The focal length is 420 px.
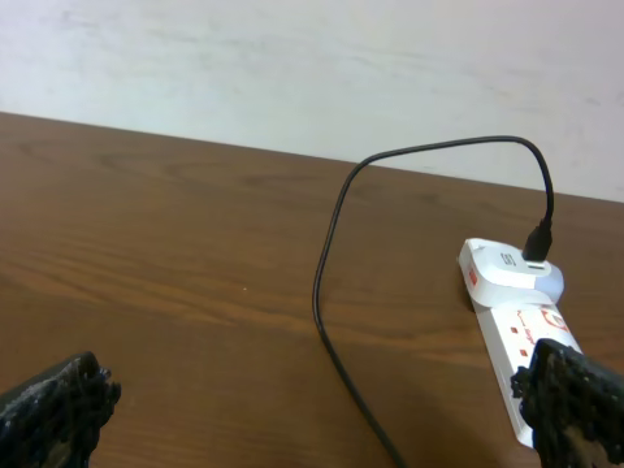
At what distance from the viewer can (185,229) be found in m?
0.427

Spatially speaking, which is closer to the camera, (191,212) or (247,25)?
(191,212)

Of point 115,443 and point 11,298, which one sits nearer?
point 115,443

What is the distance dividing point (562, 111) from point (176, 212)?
0.499 metres

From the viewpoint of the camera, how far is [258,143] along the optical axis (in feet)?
2.040

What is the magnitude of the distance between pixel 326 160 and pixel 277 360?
37.0 cm

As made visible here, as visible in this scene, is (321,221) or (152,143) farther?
(152,143)

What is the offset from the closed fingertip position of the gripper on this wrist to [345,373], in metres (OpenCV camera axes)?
(0.025, 0.063, 0.198)

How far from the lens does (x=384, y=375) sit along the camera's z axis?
300 millimetres

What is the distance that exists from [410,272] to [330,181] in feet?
0.640

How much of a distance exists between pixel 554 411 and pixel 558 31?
560mm

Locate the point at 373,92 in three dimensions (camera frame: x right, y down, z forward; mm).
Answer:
(82, -188, 563)

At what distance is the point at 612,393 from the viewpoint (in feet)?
0.226

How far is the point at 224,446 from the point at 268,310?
0.385ft

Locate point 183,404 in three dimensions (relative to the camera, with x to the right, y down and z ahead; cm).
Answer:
(-8.1, 10.8, 26.4)

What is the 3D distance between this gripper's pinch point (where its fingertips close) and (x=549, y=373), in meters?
0.050

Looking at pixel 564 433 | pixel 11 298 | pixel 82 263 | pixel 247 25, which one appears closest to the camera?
pixel 564 433

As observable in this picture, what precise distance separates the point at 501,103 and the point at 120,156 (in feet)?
1.668

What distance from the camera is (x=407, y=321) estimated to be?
348mm

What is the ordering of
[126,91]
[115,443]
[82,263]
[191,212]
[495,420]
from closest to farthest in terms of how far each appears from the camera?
1. [115,443]
2. [495,420]
3. [82,263]
4. [191,212]
5. [126,91]

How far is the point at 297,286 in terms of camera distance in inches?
14.55

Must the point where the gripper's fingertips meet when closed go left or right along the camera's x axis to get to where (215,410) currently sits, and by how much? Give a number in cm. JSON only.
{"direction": "left", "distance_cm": 5.9}

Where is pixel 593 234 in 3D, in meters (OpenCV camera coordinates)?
(0.345, 0.001, 0.518)

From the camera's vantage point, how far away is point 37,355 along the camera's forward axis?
11.17 inches

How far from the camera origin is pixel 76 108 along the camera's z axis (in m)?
0.627

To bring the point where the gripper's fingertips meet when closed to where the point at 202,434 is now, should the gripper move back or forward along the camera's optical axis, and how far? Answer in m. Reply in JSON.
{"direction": "forward", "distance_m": 0.154}

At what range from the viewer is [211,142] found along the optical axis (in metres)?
0.630
